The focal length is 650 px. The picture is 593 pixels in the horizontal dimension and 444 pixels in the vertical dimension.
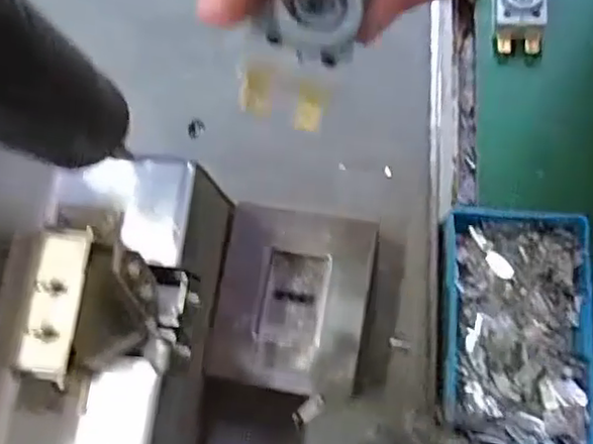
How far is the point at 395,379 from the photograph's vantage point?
0.979ft

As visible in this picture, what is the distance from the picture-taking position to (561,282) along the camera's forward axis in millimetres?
316

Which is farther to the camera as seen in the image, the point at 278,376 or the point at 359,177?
the point at 359,177

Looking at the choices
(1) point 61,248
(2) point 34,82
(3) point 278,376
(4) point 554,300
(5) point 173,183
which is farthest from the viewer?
(4) point 554,300

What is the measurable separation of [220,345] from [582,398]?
0.173 meters

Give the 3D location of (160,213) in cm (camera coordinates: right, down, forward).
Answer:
(-5.1, -0.3, 24.8)

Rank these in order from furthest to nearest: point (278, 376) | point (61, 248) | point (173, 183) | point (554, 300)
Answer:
point (554, 300) → point (278, 376) → point (173, 183) → point (61, 248)

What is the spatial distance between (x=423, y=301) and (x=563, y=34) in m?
0.176

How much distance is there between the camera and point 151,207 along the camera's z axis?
0.248m

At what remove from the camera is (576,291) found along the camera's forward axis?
314 mm

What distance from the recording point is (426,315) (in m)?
0.309

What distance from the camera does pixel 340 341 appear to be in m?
0.282

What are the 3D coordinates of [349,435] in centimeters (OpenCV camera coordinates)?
(2.4, 9.7, 29.5)

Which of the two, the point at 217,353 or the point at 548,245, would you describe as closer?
the point at 217,353

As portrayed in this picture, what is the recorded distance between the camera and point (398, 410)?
294mm

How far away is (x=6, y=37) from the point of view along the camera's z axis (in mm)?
151

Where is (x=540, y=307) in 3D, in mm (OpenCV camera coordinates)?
(121, 42, 317)

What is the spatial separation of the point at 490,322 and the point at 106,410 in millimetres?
185

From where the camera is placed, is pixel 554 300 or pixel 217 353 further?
pixel 554 300

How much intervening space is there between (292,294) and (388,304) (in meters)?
0.047

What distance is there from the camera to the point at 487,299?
12.71 inches

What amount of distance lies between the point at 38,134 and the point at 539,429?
25.1 centimetres

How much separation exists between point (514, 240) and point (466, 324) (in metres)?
0.049
